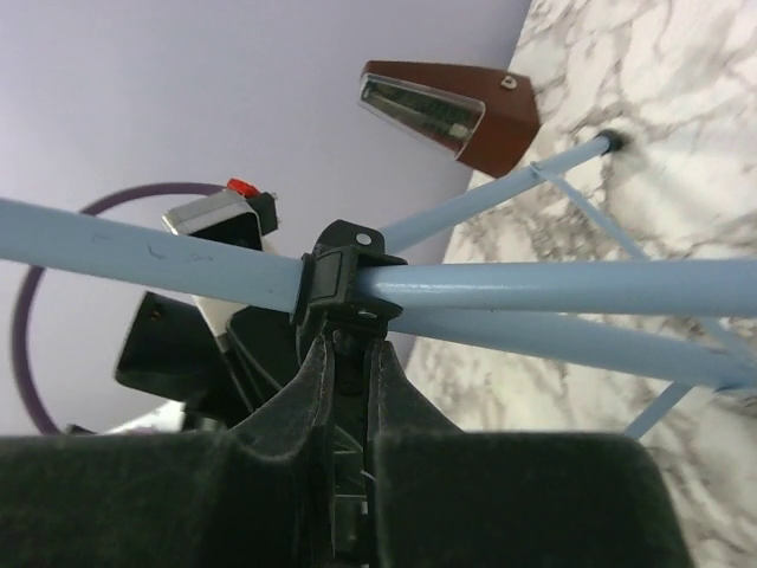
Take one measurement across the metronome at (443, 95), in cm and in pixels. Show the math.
Real span ≈ 20.3 cm
Endpoints: (369, 62), (533, 137)
Apparent span = √((533 − 369)² + (137 − 62)²) = 180 px
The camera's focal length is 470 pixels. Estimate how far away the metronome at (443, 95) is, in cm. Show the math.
Depth = focal length × real span / apparent span = 470 × 20.3 / 180 = 53.0 cm
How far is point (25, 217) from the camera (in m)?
0.136
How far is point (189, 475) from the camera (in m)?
0.035
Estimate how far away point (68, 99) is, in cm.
61.7
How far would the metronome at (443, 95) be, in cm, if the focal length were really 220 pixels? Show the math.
Depth = focal length × real span / apparent span = 220 × 20.3 / 180 = 24.8 cm
